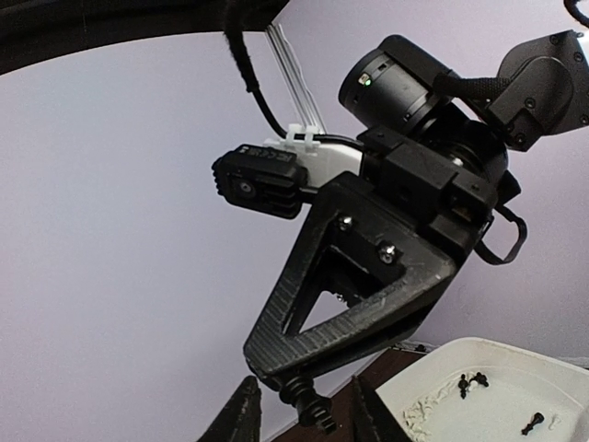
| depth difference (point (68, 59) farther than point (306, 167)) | 302 mm |
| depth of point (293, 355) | 96 mm |
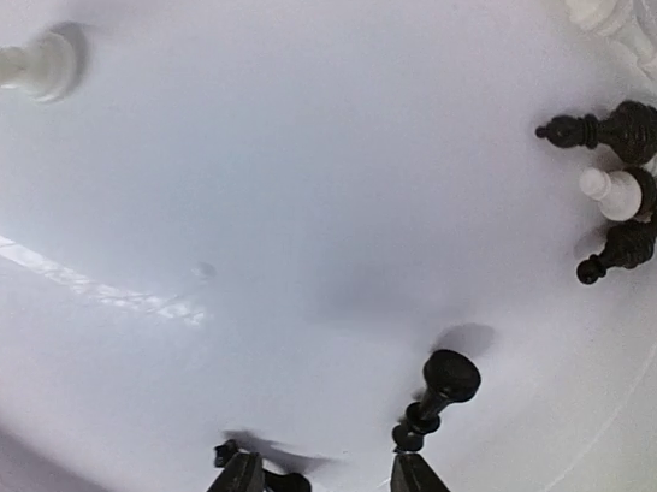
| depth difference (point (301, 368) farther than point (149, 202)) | 24 mm |
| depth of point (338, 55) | 94 mm |
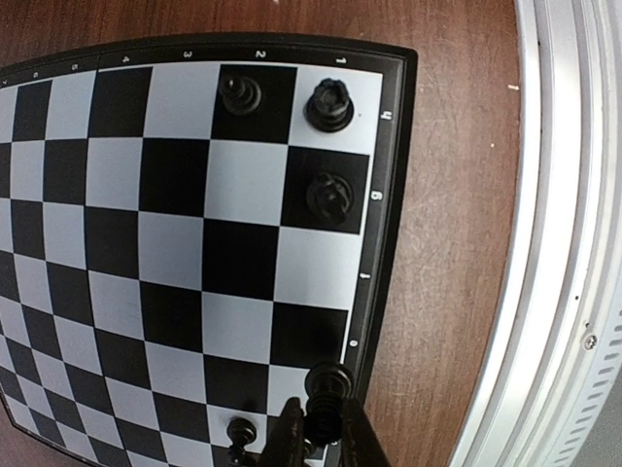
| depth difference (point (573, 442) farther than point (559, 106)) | 43 mm |
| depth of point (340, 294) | 131 mm |
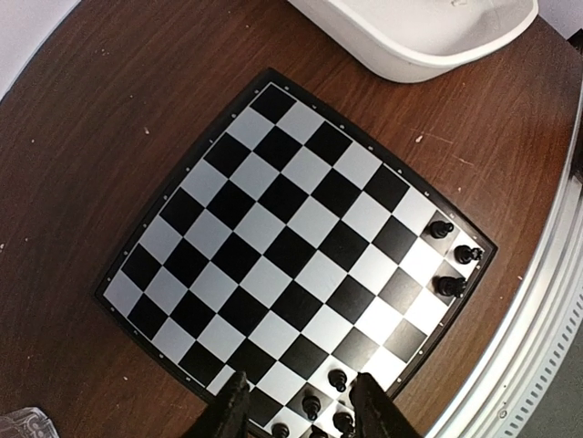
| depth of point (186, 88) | 279 mm |
